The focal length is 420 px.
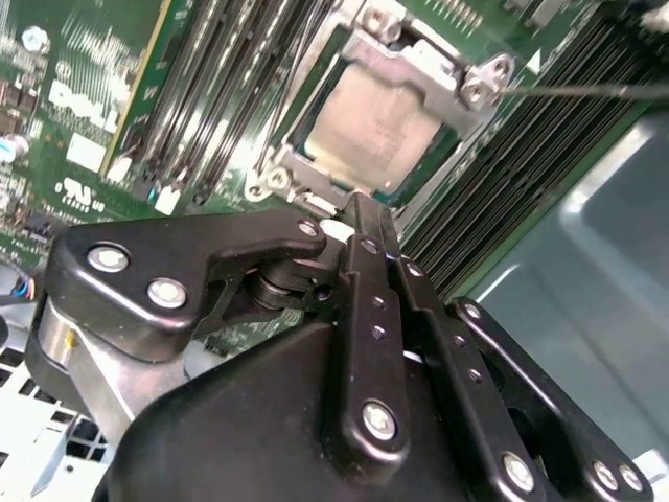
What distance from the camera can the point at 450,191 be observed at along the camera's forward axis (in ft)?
0.592

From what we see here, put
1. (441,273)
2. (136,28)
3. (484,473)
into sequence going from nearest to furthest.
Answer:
(484,473) → (136,28) → (441,273)

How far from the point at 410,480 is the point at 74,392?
63mm

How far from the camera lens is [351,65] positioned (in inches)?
5.83

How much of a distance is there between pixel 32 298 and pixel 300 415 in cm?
17.8

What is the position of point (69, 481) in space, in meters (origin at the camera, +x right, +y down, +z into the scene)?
(-0.098, 0.087, 0.153)

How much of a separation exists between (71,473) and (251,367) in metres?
0.138

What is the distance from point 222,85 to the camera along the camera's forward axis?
6.04 inches

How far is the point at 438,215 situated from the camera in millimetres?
187

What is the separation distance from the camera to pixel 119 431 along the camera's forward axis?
0.064 metres

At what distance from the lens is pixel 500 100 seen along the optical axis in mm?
162

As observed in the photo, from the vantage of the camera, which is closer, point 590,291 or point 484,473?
point 484,473

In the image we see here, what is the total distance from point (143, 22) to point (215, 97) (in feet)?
0.111

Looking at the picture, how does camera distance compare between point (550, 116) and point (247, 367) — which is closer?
point (247, 367)

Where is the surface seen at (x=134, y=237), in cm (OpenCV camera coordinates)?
(-3.7, -0.2, 7.7)

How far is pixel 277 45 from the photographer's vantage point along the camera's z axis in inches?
5.82

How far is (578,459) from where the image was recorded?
8.2 centimetres

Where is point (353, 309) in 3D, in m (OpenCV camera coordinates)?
(0.004, 0.012, 0.086)

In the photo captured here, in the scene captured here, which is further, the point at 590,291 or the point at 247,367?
the point at 590,291

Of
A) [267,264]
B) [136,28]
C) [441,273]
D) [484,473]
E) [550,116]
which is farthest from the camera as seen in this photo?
[441,273]

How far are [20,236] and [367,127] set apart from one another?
16.4 centimetres

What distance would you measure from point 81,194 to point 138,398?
5.73 inches

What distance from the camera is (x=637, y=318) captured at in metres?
0.137
